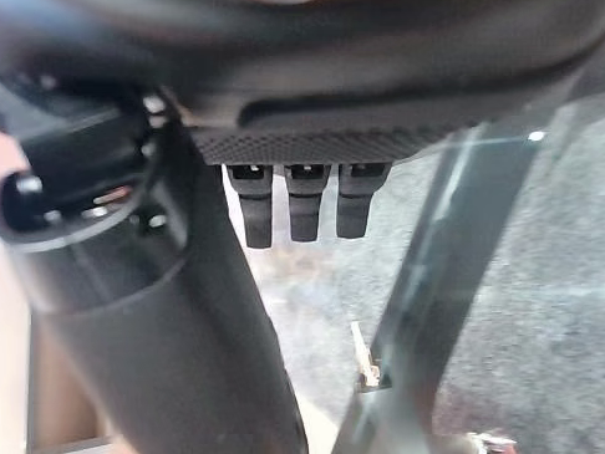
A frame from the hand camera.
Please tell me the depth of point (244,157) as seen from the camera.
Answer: 0.083 m from the camera.
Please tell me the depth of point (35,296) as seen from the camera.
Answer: Point (35,296) sits about 0.056 m away.
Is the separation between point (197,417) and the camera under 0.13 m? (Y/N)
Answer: Y.
